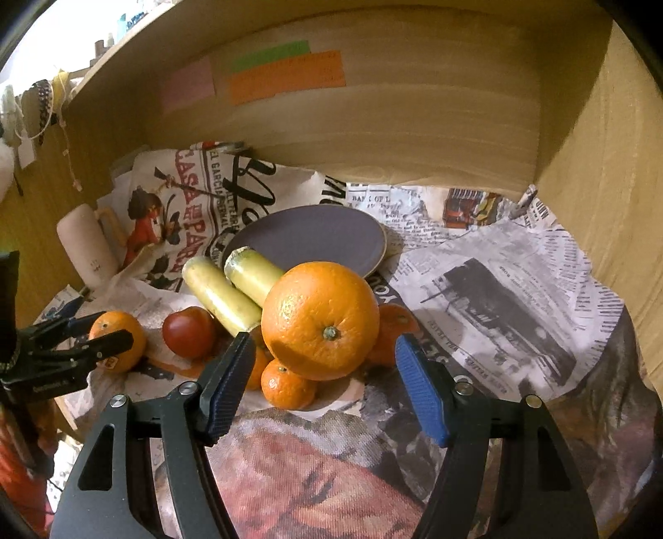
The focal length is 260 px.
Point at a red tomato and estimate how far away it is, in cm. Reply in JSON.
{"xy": [189, 330], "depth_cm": 17.9}
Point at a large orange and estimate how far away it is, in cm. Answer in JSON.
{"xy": [321, 317], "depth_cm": 12.0}
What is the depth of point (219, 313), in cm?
19.7
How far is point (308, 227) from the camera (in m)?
0.347
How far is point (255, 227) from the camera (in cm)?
34.5
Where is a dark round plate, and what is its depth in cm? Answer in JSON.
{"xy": [325, 232], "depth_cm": 33.4}
